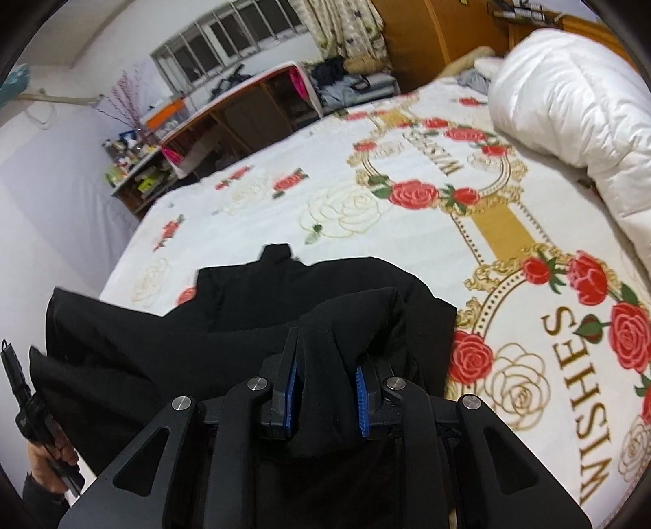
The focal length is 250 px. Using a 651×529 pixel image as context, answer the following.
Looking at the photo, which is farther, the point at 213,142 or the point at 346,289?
the point at 213,142

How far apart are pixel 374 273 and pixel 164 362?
246 mm

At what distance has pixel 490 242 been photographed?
0.312 meters

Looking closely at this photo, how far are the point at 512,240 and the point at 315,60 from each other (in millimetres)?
1610

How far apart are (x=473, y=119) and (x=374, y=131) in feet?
1.041

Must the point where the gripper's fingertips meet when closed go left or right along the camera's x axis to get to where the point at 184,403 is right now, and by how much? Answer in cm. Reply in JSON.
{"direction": "left", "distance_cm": 4.6}

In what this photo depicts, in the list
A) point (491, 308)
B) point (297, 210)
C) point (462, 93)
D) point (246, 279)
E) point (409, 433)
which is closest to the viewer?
point (409, 433)

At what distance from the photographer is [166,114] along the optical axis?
1.215m

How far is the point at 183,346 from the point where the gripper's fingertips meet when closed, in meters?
0.125

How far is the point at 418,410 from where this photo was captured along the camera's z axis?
2.49 inches

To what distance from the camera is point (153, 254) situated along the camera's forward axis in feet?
2.358

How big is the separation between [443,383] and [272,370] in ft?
0.651

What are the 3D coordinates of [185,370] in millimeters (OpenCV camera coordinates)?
(-108, 75, 163)

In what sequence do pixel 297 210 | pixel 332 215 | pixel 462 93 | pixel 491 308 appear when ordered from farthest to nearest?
pixel 462 93 > pixel 297 210 > pixel 332 215 > pixel 491 308

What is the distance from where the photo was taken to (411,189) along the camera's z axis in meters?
0.440

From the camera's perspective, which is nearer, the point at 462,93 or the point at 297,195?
the point at 297,195

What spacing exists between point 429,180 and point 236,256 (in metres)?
0.427

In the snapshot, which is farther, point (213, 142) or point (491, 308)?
point (213, 142)

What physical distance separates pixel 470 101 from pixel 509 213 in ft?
2.053

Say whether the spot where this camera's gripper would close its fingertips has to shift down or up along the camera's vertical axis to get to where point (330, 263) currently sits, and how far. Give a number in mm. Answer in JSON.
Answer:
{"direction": "up", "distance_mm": 50}

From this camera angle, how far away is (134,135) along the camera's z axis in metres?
1.276

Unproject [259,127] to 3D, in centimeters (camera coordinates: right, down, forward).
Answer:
(-43.4, -98.0, 143.9)

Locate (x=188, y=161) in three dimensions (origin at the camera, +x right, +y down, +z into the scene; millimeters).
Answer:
(-744, -618, 1136)

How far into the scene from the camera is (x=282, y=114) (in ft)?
4.079

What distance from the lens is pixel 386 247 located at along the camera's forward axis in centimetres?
37.8

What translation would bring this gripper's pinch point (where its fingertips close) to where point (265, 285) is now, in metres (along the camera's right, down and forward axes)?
(-0.084, -0.019, 0.223)

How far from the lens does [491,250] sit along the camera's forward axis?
0.304m
